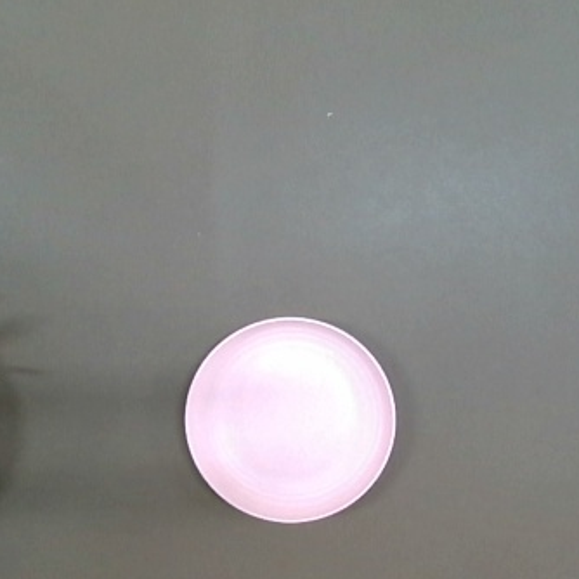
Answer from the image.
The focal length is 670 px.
breadth of the pale pink plate: 19.6cm.
depth at the pale pink plate: 64.6cm.
